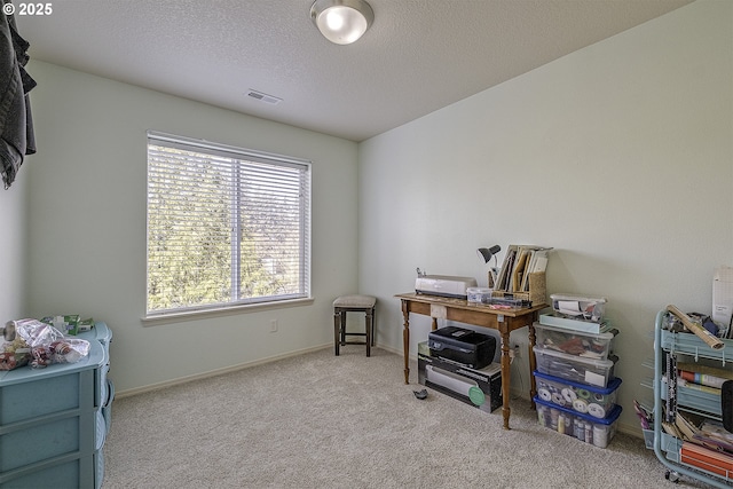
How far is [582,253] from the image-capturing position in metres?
2.17

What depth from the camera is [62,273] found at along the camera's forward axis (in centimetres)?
231

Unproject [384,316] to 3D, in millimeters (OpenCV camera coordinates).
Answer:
(205, 833, 3674)

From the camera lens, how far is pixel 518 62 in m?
2.29

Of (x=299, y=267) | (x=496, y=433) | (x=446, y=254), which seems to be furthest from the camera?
(x=299, y=267)

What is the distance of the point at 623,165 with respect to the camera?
6.54 ft

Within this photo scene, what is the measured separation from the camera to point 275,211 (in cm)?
340

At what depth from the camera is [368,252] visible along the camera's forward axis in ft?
12.7

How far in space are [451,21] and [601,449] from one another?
2609mm

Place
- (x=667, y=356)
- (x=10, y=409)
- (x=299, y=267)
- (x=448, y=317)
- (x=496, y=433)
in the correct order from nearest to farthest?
(x=10, y=409)
(x=667, y=356)
(x=496, y=433)
(x=448, y=317)
(x=299, y=267)

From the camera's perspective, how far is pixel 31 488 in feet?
4.49

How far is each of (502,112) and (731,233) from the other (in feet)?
5.23

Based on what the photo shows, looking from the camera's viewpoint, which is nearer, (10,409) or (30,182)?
(10,409)

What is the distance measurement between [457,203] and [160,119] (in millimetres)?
2671

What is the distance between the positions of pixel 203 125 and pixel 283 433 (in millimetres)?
2625

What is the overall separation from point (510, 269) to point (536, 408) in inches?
37.4

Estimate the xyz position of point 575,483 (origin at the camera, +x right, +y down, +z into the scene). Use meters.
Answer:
(1.02, 1.17, 1.56)

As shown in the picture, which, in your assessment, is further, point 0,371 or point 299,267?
point 299,267

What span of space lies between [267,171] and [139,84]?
4.03 ft

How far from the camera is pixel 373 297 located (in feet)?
12.3

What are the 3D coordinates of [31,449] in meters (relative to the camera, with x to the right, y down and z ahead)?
(-1.43, 0.88, 1.36)

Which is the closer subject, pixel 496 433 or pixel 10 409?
pixel 10 409

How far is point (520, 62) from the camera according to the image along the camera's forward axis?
90.0 inches
